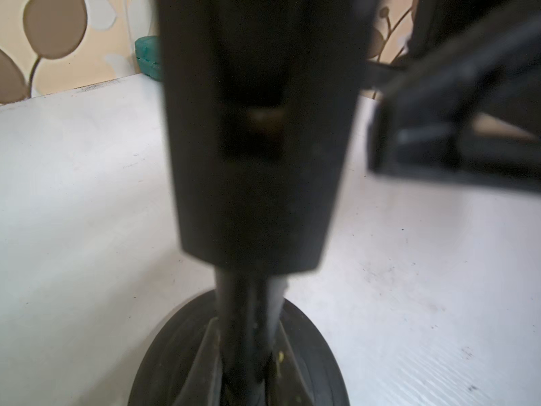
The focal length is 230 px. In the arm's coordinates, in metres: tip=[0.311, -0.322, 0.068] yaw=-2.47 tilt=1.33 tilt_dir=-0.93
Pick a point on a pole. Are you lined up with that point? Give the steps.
Pole: pixel (247, 316)
Where the gripper would land if lowered vertically: (237, 372)
Gap right in the picture ≈ -0.004 m
Gap up in the picture ≈ -0.016 m, after correcting for the viewing angle (in raw pixels, the point is above the landing spot)
Picture right, in the arm's axes = (cos(yaw), sin(yaw)) = (cos(-2.47), sin(-2.47)) = (-0.783, -0.622)
Picture up, in the arm's axes = (-sin(yaw), cos(yaw)) = (0.622, -0.783)
Move = gap right × picture right + gap up × picture up = -0.004 × (-0.783, -0.622) + (-0.016) × (0.622, -0.783) = (-0.007, 0.015) m
New position = tip + move = (0.311, -0.322) + (-0.007, 0.015) = (0.304, -0.307) m
Length of the move = √((-0.007)² + 0.015²) = 0.017 m
Lined up (within 0.02 m)? 0.017 < 0.02, so yes
